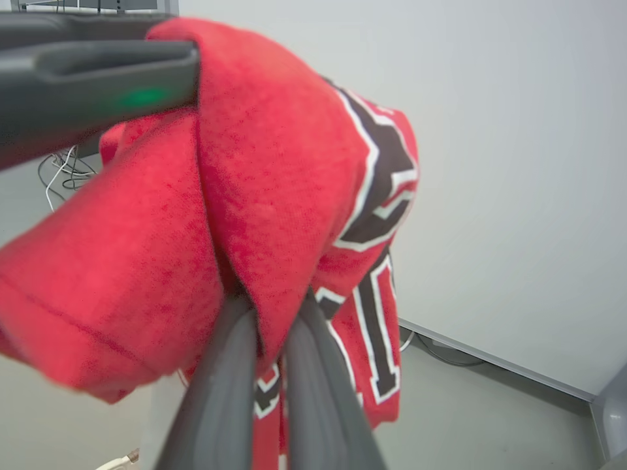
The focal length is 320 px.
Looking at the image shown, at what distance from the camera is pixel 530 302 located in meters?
0.599

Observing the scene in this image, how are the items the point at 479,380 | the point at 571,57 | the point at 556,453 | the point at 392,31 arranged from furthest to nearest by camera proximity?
the point at 479,380 > the point at 556,453 > the point at 392,31 > the point at 571,57

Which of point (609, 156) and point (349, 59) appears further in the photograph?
point (349, 59)

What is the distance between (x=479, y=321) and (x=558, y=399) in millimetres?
258

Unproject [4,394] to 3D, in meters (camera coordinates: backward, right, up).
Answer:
(-0.523, -0.588, -0.308)

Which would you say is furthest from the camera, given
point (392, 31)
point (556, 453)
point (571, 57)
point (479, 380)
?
point (479, 380)

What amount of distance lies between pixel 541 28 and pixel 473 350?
1.861ft

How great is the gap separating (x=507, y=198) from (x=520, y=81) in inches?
6.86

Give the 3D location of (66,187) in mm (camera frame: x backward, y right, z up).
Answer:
(-1226, -1046, 201)

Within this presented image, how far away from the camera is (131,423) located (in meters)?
0.523

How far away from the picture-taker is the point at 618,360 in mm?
576

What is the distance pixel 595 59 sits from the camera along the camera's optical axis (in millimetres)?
427

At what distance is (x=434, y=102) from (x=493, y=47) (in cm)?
9.9

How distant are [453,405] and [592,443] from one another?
9.85 inches

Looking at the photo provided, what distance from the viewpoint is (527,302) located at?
1.971 ft

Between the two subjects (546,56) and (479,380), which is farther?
(479,380)

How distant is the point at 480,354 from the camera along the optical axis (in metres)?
0.686

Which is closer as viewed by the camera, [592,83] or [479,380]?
[592,83]

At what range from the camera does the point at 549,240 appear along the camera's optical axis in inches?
21.44

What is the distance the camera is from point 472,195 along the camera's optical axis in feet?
1.848

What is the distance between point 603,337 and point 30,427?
99.5 cm

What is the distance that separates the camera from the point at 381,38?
516 millimetres

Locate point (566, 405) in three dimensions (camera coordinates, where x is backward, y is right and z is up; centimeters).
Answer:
(-69.2, 51.5, -34.9)
